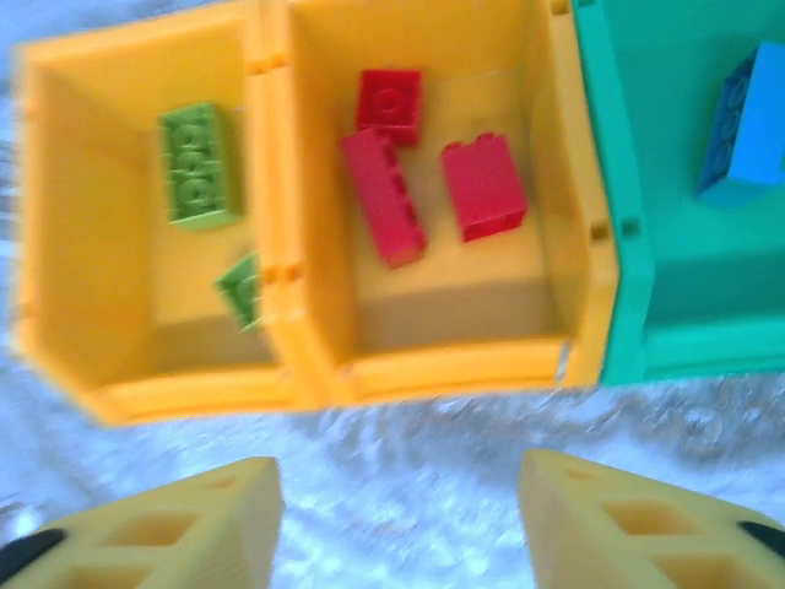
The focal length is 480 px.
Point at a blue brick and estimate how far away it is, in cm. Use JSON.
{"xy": [742, 162], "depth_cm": 20.3}
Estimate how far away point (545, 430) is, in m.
0.24
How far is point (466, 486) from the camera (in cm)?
23.9
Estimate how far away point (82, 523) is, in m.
0.07
